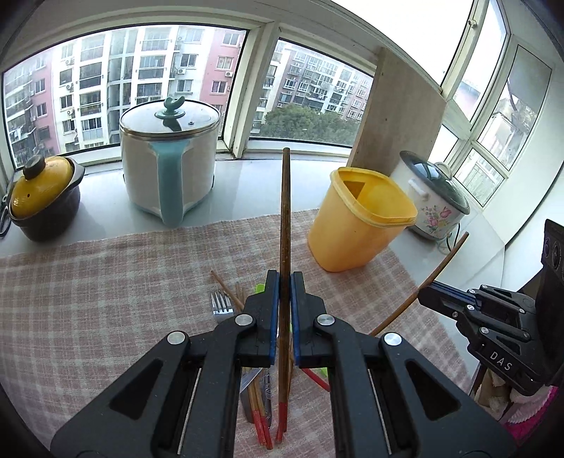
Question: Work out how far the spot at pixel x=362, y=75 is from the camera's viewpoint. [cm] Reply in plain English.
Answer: Measured from the camera, the spot at pixel x=362, y=75 is 52.6 cm away.

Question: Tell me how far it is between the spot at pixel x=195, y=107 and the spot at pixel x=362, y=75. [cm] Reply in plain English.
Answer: The direct distance between the spot at pixel x=195, y=107 and the spot at pixel x=362, y=75 works out to 51.5 cm.

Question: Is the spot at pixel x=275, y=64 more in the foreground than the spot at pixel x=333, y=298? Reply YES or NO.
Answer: NO

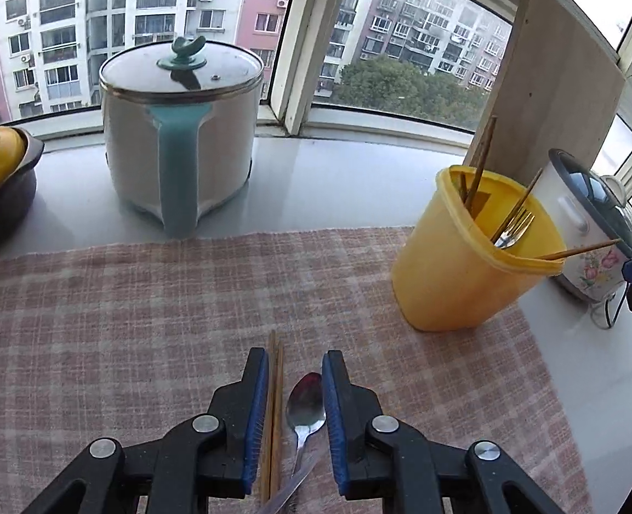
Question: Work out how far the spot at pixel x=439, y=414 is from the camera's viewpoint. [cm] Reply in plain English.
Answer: Measured from the camera, the spot at pixel x=439, y=414 is 28.3 cm away.

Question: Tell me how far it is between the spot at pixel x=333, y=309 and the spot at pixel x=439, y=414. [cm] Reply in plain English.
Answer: The direct distance between the spot at pixel x=333, y=309 and the spot at pixel x=439, y=414 works out to 14.9 cm.

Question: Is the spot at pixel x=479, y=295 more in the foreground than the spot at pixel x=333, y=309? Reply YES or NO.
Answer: YES

